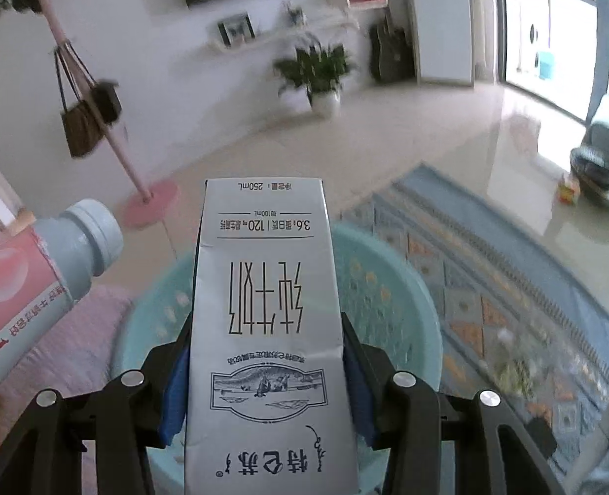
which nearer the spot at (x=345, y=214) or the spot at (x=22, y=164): spot at (x=345, y=214)
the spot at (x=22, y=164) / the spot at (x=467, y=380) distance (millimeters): 2000
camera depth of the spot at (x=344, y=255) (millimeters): 284
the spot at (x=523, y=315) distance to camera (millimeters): 423
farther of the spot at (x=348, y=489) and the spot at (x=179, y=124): spot at (x=179, y=124)
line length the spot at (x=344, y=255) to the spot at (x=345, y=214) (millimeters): 387
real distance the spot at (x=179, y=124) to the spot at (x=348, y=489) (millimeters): 1803
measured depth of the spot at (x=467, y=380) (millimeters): 380
